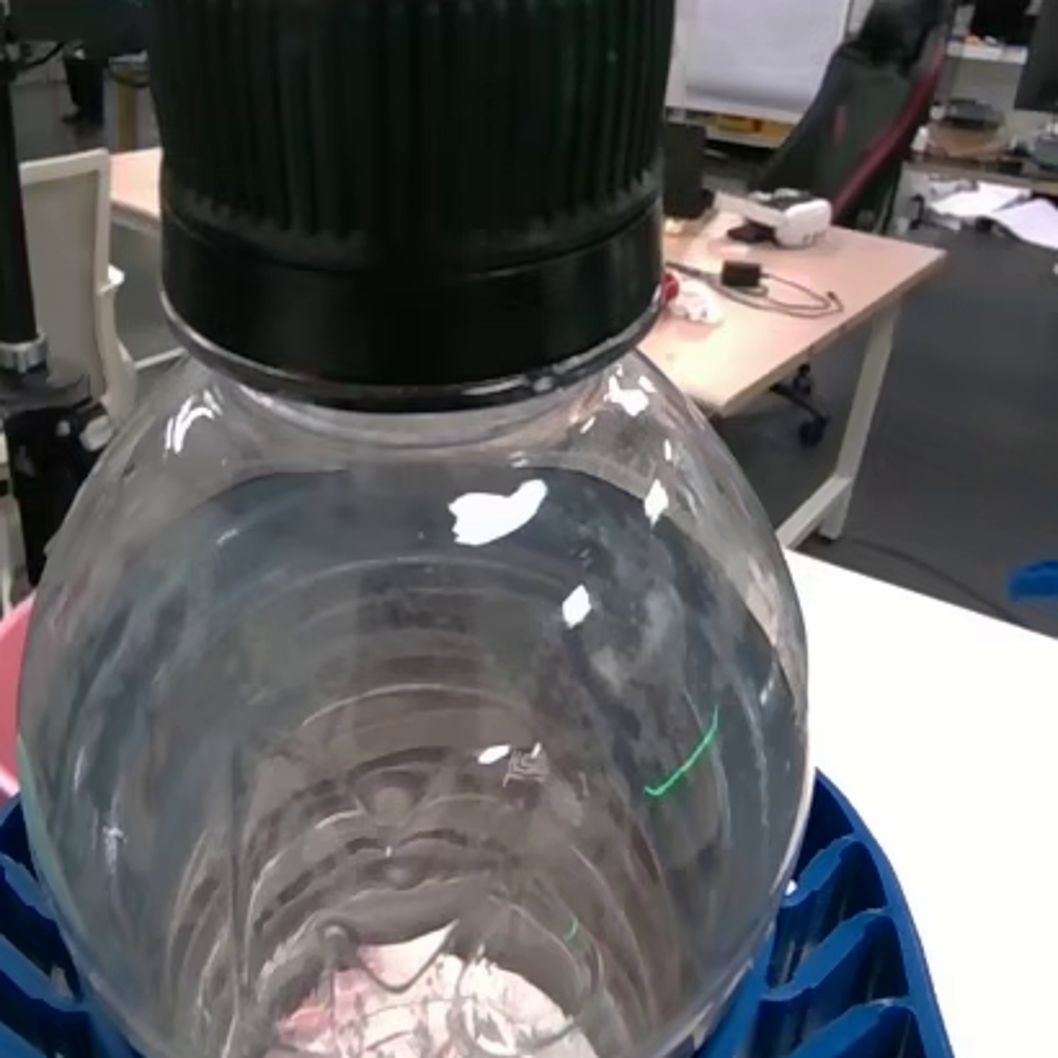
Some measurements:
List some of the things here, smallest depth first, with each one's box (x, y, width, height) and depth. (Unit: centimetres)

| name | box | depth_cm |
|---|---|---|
| wooden desk | [111, 150, 833, 397] | 149.9 |
| black monitor | [663, 119, 49, 100] | 224.2 |
| white shelf | [950, 41, 77, 26] | 549.9 |

